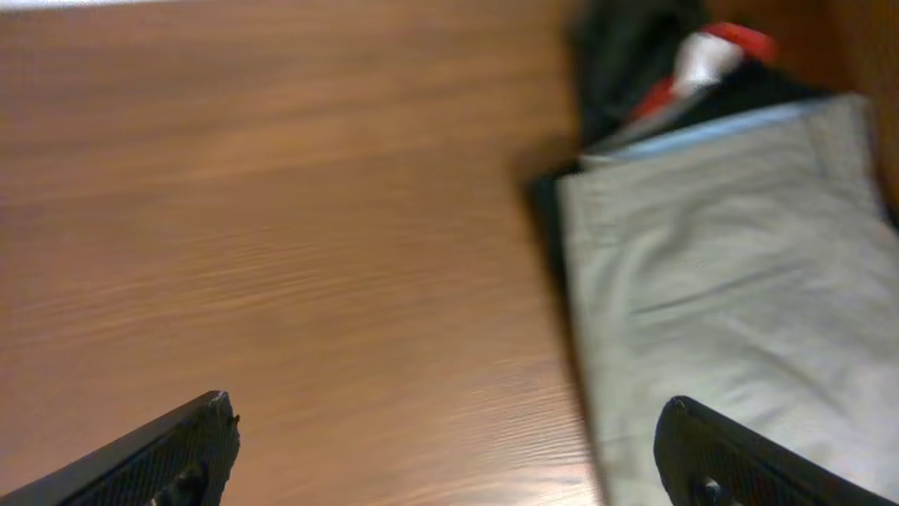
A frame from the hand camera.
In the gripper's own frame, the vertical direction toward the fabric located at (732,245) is down.
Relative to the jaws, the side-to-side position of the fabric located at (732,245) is 21.4 cm to the right.
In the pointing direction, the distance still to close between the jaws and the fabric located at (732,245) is 24.2 cm.
